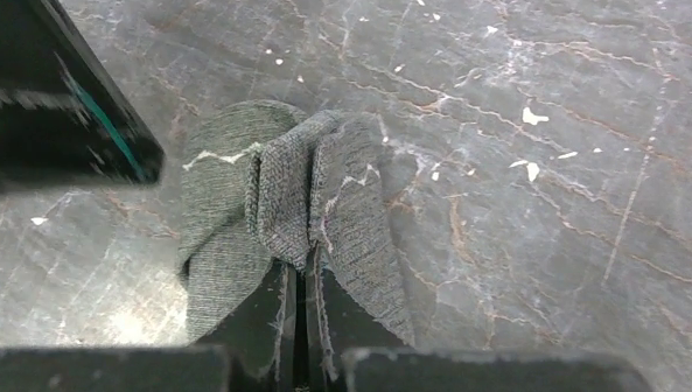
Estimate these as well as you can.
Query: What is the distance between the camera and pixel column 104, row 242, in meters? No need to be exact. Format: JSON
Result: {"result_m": 0.22}
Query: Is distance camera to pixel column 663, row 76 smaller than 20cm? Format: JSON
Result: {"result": false}
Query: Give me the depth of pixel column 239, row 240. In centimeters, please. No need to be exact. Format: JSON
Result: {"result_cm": 20}
